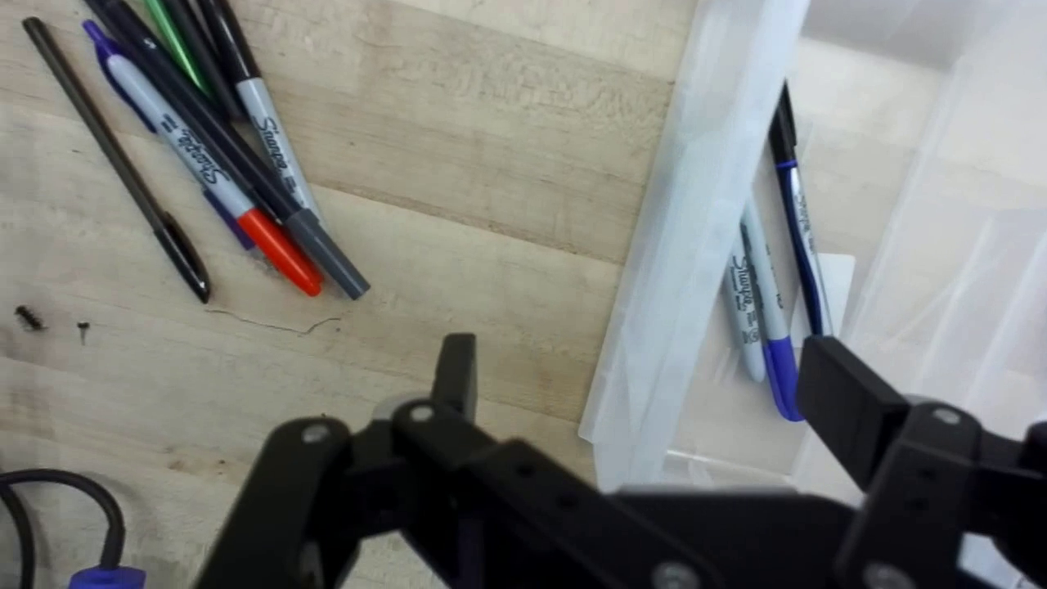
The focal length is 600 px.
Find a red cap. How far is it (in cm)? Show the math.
Pixel: (263, 231)
Edges: (243, 214), (320, 290)
Size in the image = √((320 - 243)² + (290 - 214)²) = 108 px
Real size ≈ 5.0 cm
Depth = focal length · real size / size in the image = 600 · 5.0 / 108 = 27.8 cm
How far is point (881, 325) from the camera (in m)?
0.311
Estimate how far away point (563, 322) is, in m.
0.318
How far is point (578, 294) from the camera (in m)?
0.314
